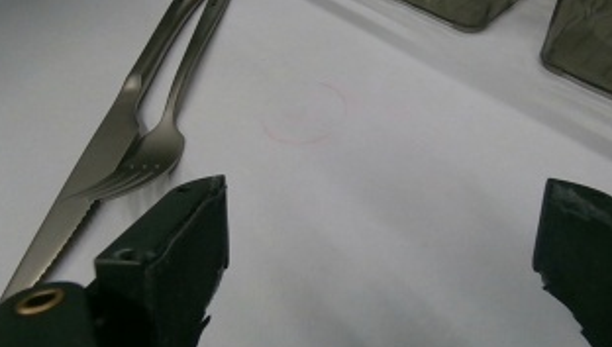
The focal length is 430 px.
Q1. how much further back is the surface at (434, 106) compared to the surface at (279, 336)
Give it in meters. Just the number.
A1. 0.046

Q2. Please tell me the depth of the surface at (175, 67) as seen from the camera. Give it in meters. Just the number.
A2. 0.227

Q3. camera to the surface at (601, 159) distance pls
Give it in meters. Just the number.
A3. 0.148

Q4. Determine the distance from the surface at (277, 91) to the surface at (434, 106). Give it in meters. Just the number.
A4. 0.073

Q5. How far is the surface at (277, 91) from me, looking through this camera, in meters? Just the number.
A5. 0.203

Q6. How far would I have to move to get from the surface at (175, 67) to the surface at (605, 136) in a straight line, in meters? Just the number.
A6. 0.200

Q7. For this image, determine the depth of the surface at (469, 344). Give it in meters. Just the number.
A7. 0.120

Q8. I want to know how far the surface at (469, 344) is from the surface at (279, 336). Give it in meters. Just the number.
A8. 0.057

